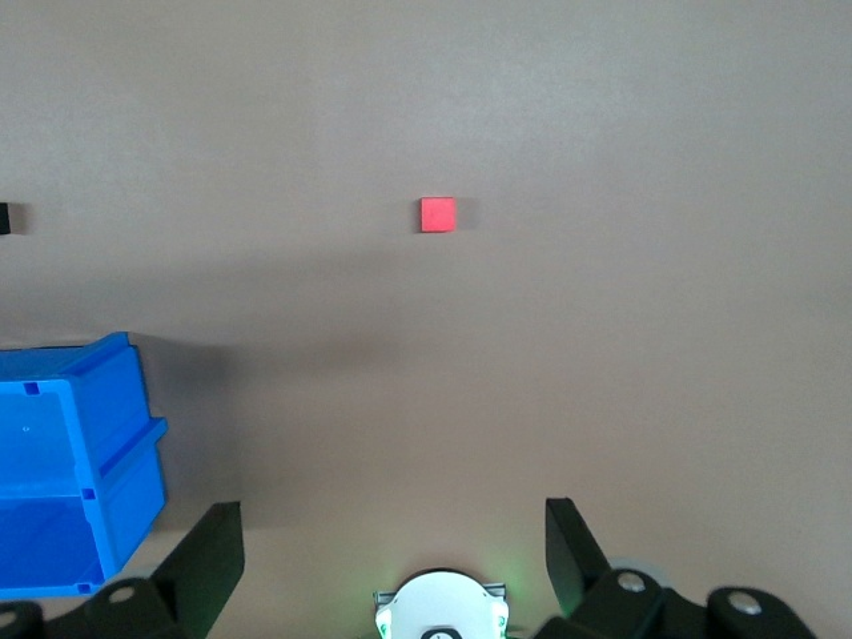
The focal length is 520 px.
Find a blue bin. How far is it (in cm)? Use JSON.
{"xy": [81, 478], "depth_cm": 50.3}
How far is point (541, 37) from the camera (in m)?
0.53
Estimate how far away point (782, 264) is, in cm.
59.6
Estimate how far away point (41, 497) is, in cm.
66.6
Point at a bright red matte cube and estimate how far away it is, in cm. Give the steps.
Pixel: (435, 209)
Endpoints: (438, 197), (438, 232)
Span in pixels = 232 − 197 = 35 px
Actual span ≈ 3.6 cm
Distance = focal length × actual span ÷ span in pixels = 520 × 3.6 ÷ 35 = 53.5 cm
